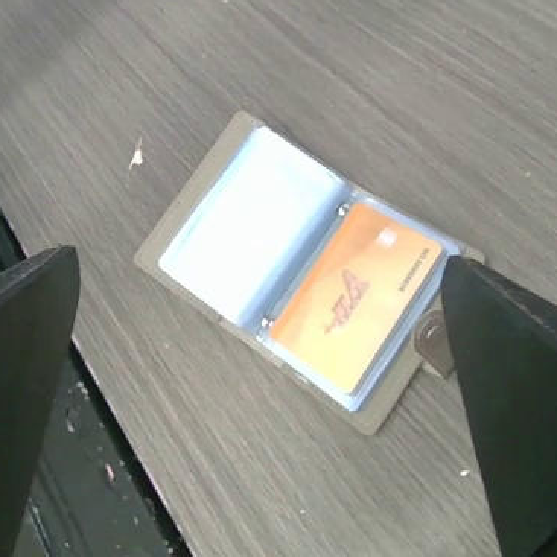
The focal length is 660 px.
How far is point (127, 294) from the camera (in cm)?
39.7
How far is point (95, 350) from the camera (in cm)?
39.0
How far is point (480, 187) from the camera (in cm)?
33.8
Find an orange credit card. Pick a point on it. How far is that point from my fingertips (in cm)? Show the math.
Where the fingertips would meet: pixel (253, 268), depth ~ 14.9 cm
Orange credit card: pixel (341, 314), depth ~ 33.0 cm
Forward = object depth - fingertip depth = 33.0 - 14.9 = 18.1 cm
Right of the fingertips ~ 4.0 cm
Down from the fingertips ~ 4.3 cm
Total distance = sqrt(forward**2 + right**2 + down**2) = sqrt(18.1**2 + 4.0**2 + 4.3**2) = 19.0 cm
